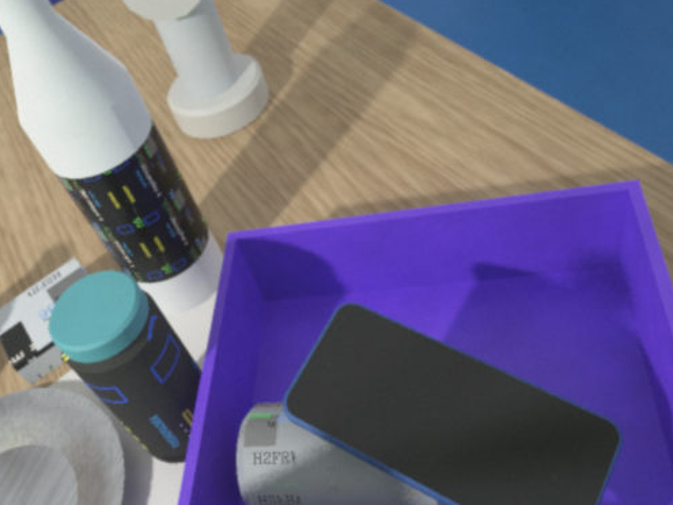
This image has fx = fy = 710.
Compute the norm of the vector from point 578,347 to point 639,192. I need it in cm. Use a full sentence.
A straight line from point 578,347 to point 639,192 would be 10.0 centimeters long.

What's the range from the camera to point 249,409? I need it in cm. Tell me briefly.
In camera coordinates, point 249,409 has a depth of 47.2 centimeters.

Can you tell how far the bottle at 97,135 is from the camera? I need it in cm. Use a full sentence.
The camera is separated from the bottle at 97,135 by 42.5 centimeters.

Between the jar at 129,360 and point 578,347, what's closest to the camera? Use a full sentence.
From the camera's viewpoint, the closer of the jar at 129,360 and point 578,347 is the jar at 129,360.

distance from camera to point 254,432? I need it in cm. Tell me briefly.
The z-distance from the camera to point 254,432 is 38.5 centimeters.

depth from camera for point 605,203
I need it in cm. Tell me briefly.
Along the camera's viewing axis, point 605,203 is 44.8 centimeters out.

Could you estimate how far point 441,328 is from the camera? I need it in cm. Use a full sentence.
From where the picture was taken, point 441,328 is about 48.8 centimeters away.

